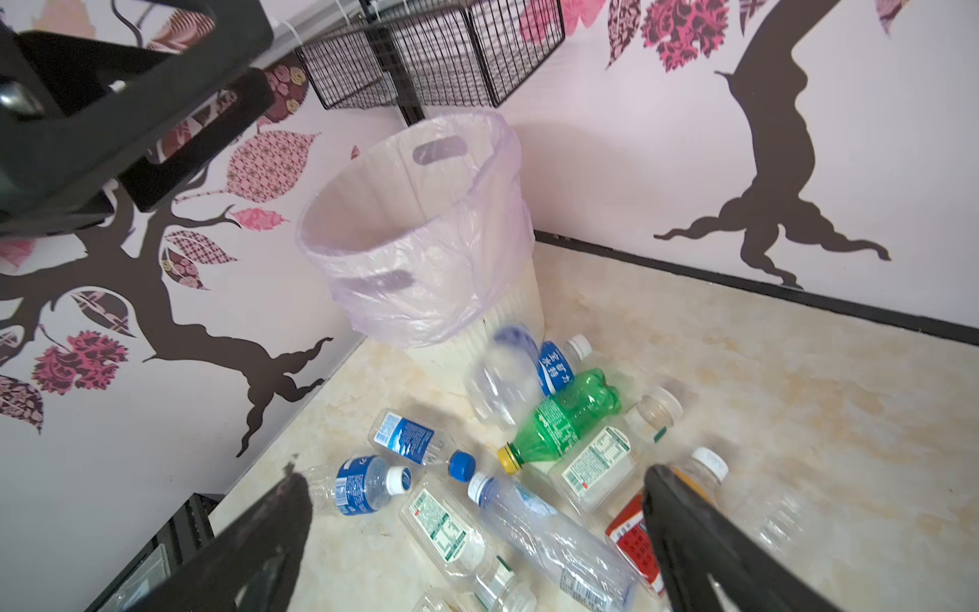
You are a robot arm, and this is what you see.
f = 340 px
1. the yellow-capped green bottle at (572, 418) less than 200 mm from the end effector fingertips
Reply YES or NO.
NO.
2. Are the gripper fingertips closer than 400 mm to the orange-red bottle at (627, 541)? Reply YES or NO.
YES.
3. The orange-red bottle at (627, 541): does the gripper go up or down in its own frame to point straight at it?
Down.
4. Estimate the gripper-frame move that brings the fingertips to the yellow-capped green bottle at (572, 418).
Right by 117 mm, down by 216 mm and forward by 230 mm.
